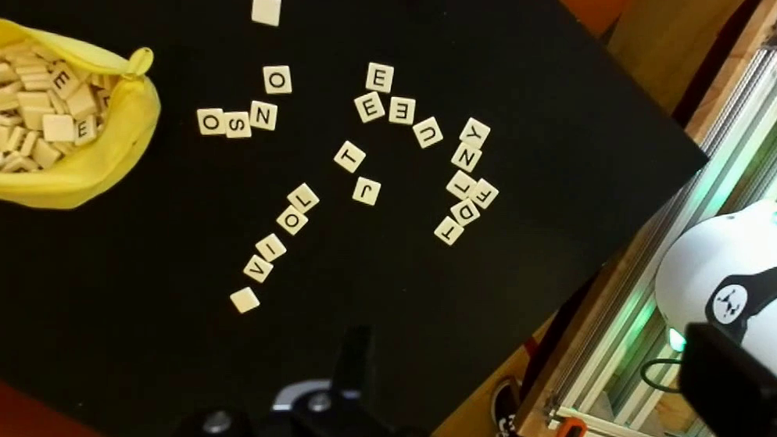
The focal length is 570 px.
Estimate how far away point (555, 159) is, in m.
0.455
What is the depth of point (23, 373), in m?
0.506
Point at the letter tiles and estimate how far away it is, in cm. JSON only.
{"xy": [349, 156], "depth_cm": 44.7}
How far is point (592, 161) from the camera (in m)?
0.457
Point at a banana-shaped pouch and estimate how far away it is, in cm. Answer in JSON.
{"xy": [130, 131], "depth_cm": 40.7}
